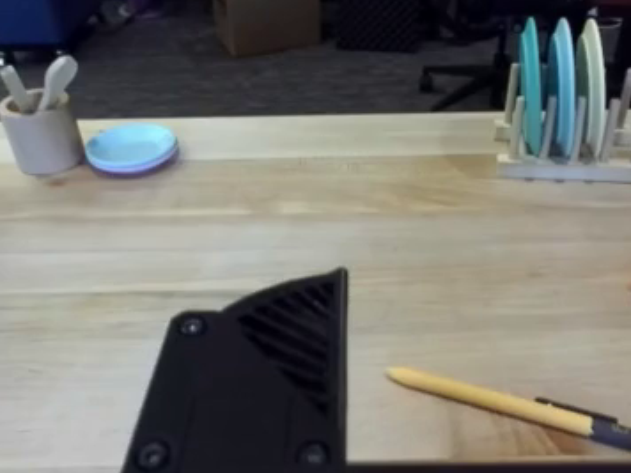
Please determine how far apart the yellowish-tan pen seen at (521,410) and point (225,27) are. Answer in a sentence.
My estimate is 312.5 cm.
What's the distance between point (461,208) and point (628,167)? Tell me briefly.
14.8 cm
how far away is the yellowish-tan pen seen at (521,410) from the camera in this shot
Answer in a sentence.
The camera is 34.6 cm from the yellowish-tan pen seen at (521,410).
How far would I have to move to get from point (2,217) to point (373,417) in a straight line? Tell me briefly.
~35.6 cm
From the camera's point of view, is point (225,27) or point (2,217) farther away? Tell me briefly.
Point (225,27).
